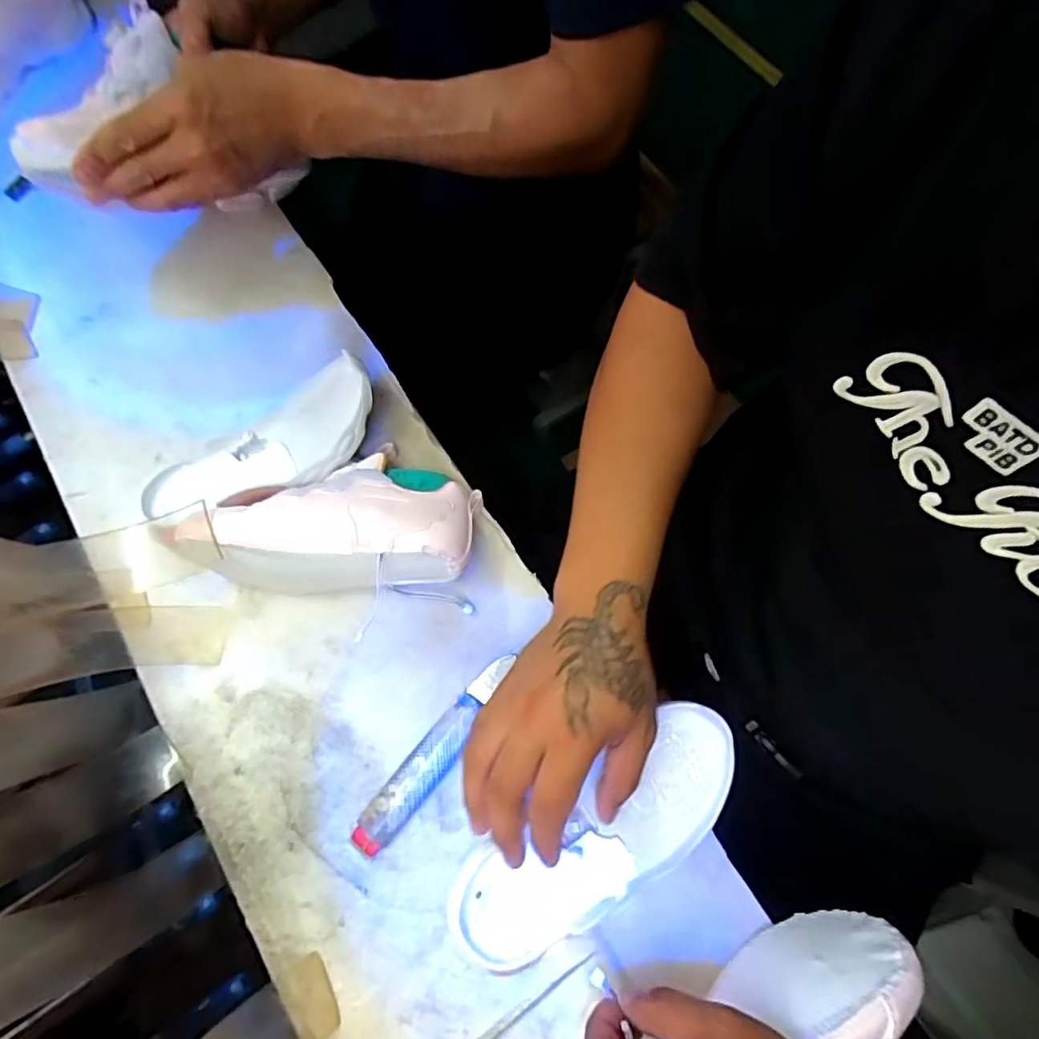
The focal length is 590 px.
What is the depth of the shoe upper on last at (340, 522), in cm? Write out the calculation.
Edge pixels: (160, 537), (482, 506)
Physical size ≈ 24.3 cm
Apparent size = √((482 - 160)² + (537 - 506)²) = 323 px
Distance from the camera = focal length × physical size / apparent size = 590 × 24.3 / 323 = 44.4 cm
